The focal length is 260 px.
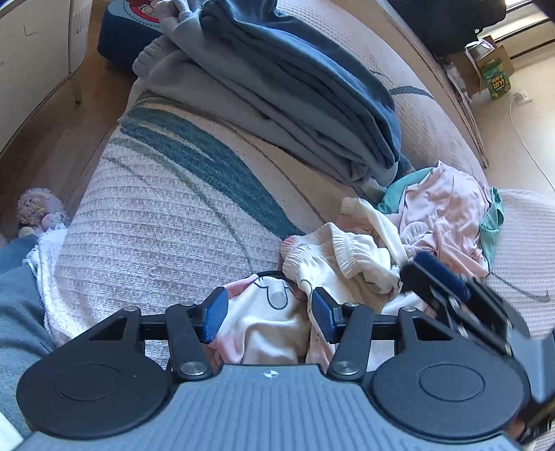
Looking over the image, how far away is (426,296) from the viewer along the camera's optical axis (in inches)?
6.12

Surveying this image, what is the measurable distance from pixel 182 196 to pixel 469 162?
0.73 meters

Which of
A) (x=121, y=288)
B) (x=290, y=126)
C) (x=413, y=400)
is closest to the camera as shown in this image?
(x=413, y=400)

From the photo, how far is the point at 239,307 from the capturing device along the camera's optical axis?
0.18m

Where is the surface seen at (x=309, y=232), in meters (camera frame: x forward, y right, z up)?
(0.267, 0.042, 0.000)

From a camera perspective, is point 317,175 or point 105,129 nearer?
point 317,175

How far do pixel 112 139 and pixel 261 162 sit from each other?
0.16 m

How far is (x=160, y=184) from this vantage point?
0.647 ft

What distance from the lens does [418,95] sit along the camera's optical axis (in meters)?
0.43

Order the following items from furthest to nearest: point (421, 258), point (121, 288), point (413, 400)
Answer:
point (421, 258) → point (121, 288) → point (413, 400)

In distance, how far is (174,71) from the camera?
212 mm

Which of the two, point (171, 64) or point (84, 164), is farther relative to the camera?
point (84, 164)

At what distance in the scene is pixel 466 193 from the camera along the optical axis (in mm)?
371

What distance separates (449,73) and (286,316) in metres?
1.10

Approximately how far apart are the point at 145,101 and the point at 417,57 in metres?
0.71

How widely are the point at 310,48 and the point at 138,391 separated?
28.6cm

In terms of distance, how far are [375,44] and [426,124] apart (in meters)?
0.19

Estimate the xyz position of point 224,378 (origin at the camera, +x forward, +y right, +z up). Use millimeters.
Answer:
(55, -11, -36)

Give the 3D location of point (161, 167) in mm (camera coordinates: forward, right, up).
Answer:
(201, -90, 54)

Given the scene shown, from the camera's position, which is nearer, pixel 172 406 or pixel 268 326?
pixel 172 406

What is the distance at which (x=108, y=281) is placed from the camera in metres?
0.17

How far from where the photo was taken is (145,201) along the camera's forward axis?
0.19 meters

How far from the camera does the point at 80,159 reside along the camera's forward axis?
474 mm
